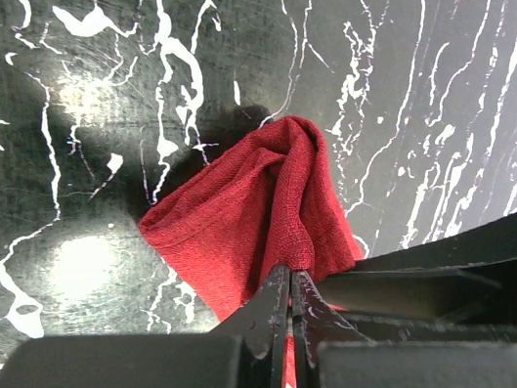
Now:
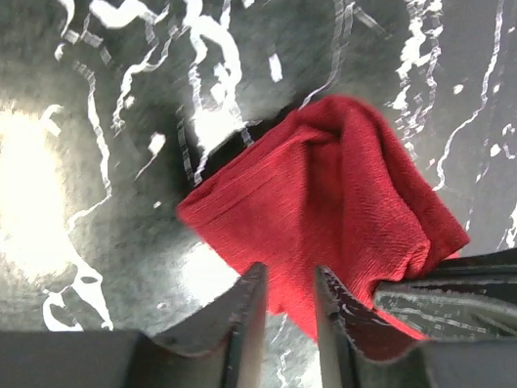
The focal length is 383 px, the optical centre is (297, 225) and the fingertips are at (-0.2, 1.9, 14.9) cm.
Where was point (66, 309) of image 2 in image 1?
out of view
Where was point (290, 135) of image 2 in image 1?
[249, 157]
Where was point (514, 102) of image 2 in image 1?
[417, 132]
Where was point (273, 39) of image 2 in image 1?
[235, 66]
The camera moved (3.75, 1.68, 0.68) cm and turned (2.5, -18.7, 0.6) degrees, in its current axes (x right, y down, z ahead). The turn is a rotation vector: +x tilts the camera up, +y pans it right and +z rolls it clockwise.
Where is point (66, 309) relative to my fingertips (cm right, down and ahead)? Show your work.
Same point in image 1: out of view, so can't triangulate
Estimated depth ~ 16.3 cm
Right of the camera ~ -10.0 cm
Down from the camera ~ 3.6 cm
Offset = (right, down, depth) - fingertips = (-10.0, 3.6, 16.3) - (-0.2, 1.9, 14.9) = (-9.8, 1.7, 1.4) cm
If I closed now, would that point be between the fingertips? no
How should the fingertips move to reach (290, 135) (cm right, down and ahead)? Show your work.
Same point in image 1: (249, 157)
Lens distortion: small
Without the rotation = (249, 157) rotated by (-2.5, 18.7, -0.6) degrees = (375, 173)
Shift in x = 375 - 290 = 85 px
Pixels from centre = 375 - 297 = 78 px
Depth = (focal length * move right - pixels from centre * move ahead) / shift = (383 * 3.75 - 78 * 0.68) / 85 = (1436.25 - 53.04) / 85 = 1383.21 / 85 = 16.3 cm
Right of the camera = (x - centre x) * depth / focal length = (290 - 297) * 16.3 / 383 = -0.3 cm
Down from the camera = (y - centre y) * depth / focal length = (135 - 225) * 16.3 / 383 = -3.8 cm
Offset = (right, down, depth) - fingertips = (-0.3, -3.8, 16.3) - (-0.2, 1.9, 14.9) = (-0.1, -5.7, 1.4) cm
If I closed now, would that point be between the fingertips? no
